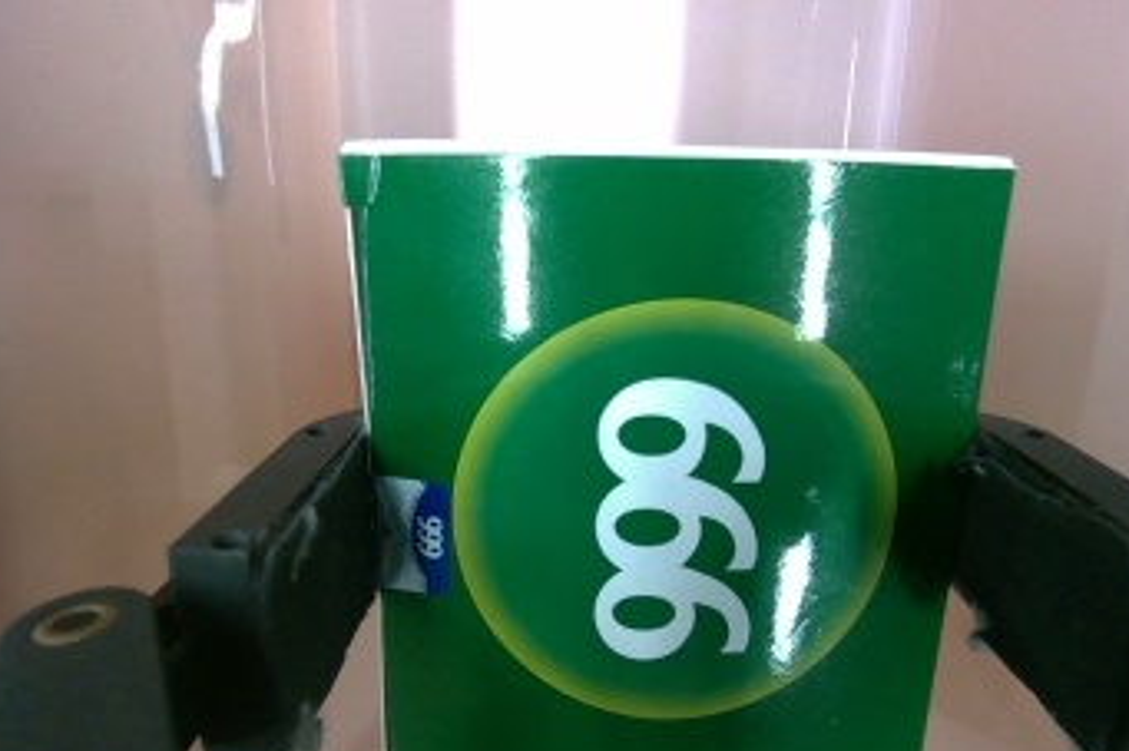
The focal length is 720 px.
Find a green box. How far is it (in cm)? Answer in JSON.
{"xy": [677, 329], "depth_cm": 7.7}
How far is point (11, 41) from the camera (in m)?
0.18
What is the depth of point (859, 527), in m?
0.08
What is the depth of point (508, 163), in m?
0.07
